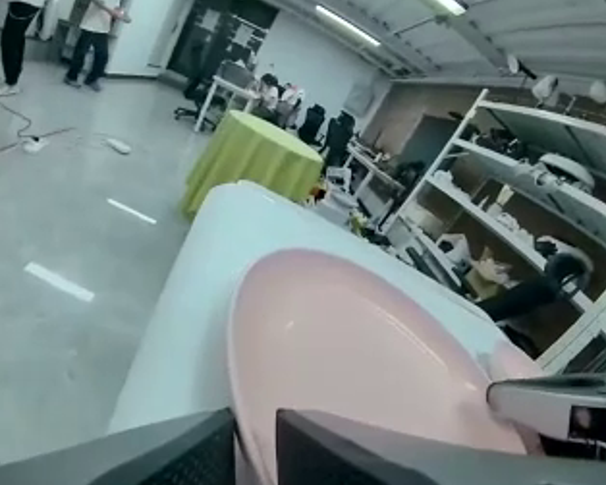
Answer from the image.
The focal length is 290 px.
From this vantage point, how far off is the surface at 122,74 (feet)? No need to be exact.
14 ft, roughly.

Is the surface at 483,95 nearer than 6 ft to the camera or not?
No.

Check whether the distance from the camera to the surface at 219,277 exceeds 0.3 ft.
Yes.

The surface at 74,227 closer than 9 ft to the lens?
Yes.

